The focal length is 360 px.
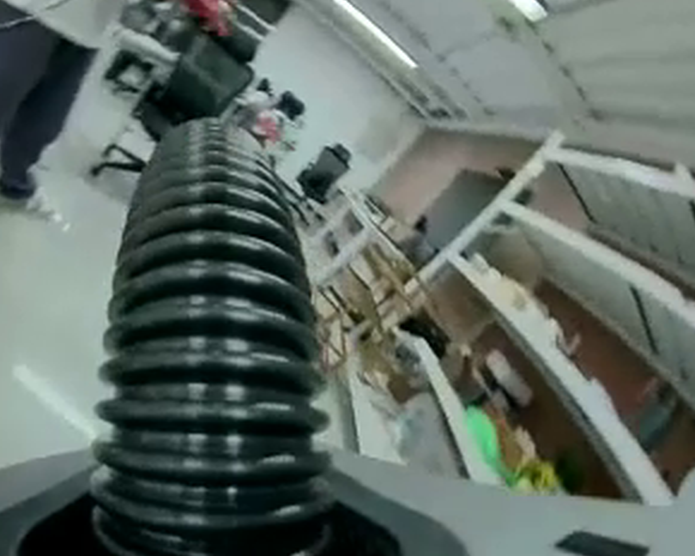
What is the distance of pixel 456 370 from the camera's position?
1710mm

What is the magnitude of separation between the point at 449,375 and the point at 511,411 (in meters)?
0.46

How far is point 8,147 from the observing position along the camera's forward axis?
0.79 m

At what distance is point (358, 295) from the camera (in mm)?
2314

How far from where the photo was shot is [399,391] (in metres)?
2.29

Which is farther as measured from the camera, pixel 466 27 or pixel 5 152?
pixel 466 27

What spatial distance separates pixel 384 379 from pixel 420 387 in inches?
9.64

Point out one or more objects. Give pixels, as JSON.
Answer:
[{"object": "hose", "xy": [204, 346]}]

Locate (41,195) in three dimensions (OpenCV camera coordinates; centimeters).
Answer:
(-121.1, -34.8, 109.8)

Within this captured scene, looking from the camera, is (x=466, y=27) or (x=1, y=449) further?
(x=466, y=27)

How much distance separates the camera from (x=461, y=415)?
59.69 inches

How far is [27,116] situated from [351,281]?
199.8 centimetres

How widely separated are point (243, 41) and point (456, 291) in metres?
2.47

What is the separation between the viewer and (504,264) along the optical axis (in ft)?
9.75

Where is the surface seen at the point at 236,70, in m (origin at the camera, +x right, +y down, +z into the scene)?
(-0.620, -1.322, 2.034)

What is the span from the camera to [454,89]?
5.01 meters

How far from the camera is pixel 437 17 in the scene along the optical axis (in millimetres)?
3832

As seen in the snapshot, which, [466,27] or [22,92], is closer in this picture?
[22,92]
